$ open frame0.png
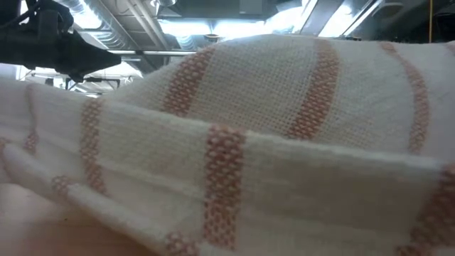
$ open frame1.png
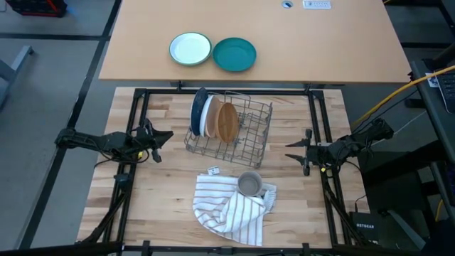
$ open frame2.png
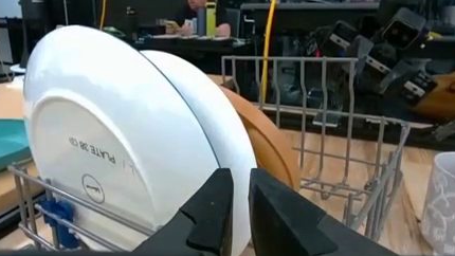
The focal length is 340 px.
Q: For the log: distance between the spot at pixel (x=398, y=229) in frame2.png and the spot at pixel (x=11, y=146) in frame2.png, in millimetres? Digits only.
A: 610
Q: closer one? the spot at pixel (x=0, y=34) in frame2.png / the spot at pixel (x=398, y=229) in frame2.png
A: spot at pixel (x=398, y=229) in frame2.png
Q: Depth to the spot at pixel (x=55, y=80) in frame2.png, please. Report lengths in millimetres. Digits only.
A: 206
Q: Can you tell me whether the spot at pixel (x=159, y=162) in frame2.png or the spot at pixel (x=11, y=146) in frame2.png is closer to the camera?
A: spot at pixel (x=159, y=162) in frame2.png
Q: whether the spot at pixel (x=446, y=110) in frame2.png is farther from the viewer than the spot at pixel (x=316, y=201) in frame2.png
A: yep
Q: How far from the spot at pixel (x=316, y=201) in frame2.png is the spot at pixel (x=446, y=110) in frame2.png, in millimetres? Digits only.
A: 476
